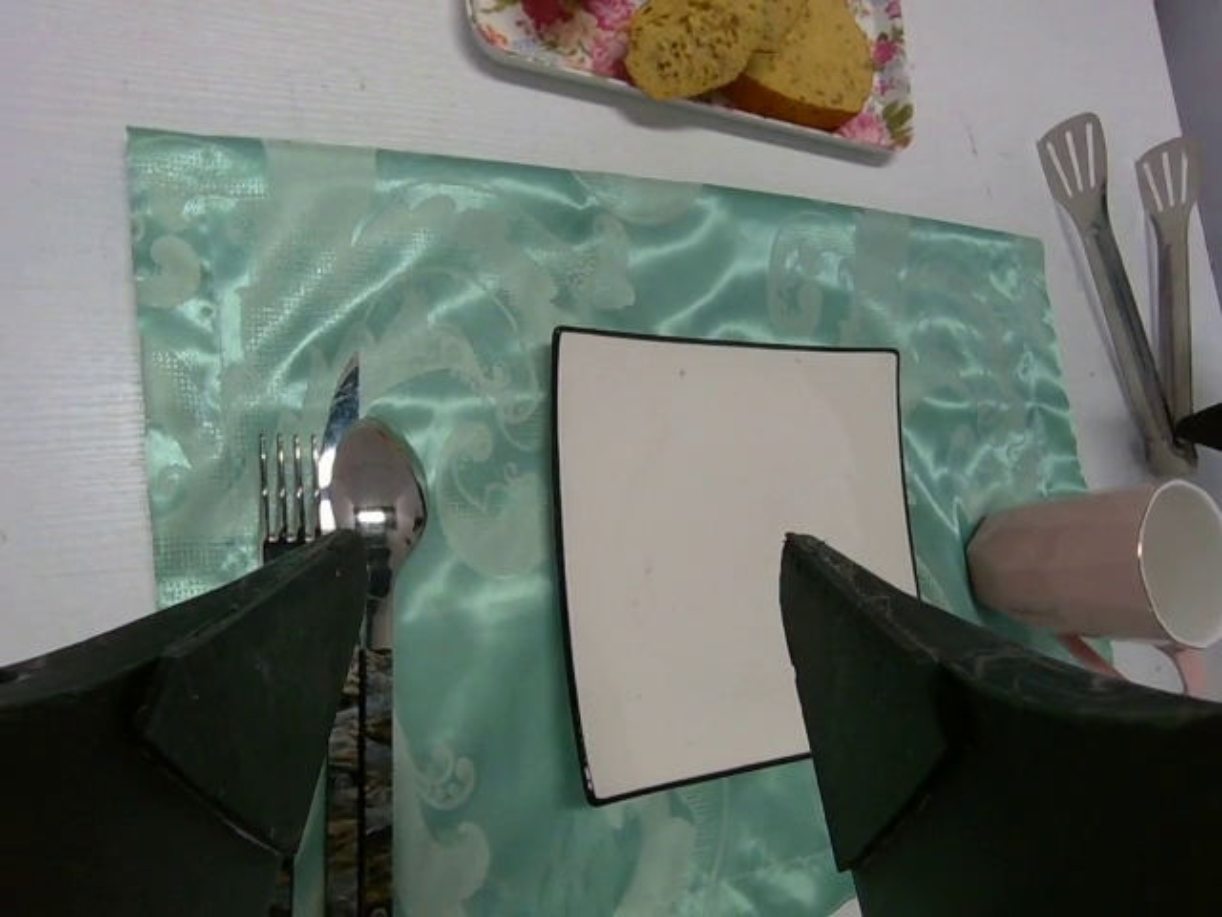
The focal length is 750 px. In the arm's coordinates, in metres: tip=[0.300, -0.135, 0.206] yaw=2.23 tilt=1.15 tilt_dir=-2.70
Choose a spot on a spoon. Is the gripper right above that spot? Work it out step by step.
Spoon: at (375, 491)
Where the gripper would land: (394, 591)
Offset right in the picture: about -0.011 m
Offset up in the picture: about 0.041 m
Picture right, in the arm's axes = (cos(yaw), sin(yaw)) = (cos(2.23), sin(2.23)) = (-0.612, 0.790)
Picture up, in the arm's axes = (-sin(yaw), cos(yaw)) = (-0.790, -0.612)
Move = offset right * picture right + offset up * picture up = -0.011 * (-0.612, 0.790) + 0.041 * (-0.790, -0.612) = (-0.026, -0.034) m
New position = tip + move = (0.300, -0.135) + (-0.026, -0.034) = (0.274, -0.169) m
Distance to move = sqrt((-0.026)^2 + (-0.034)^2) = 0.043 m
Lined up (within 0.02 m)? 0.043 >= 0.02, so no
